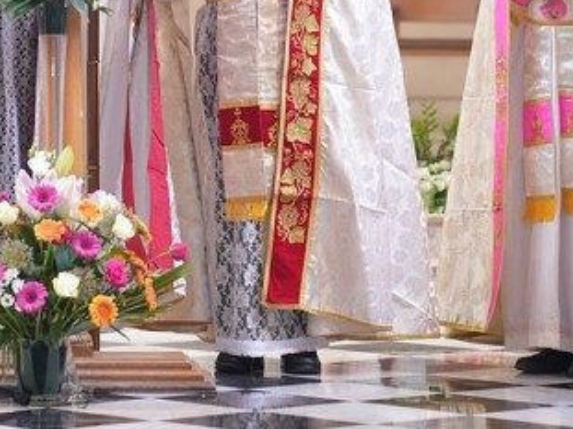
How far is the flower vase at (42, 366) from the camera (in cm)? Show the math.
Edges: (42, 340), (42, 402)
Physical size ≈ 17.5 cm
Size in the image = 402 - 340 = 62 px
Focal length ≈ 4350 px
Distance from the camera = focal length · physical size / size in the image = 4350 · 17.5 / 62 = 1227.8 cm
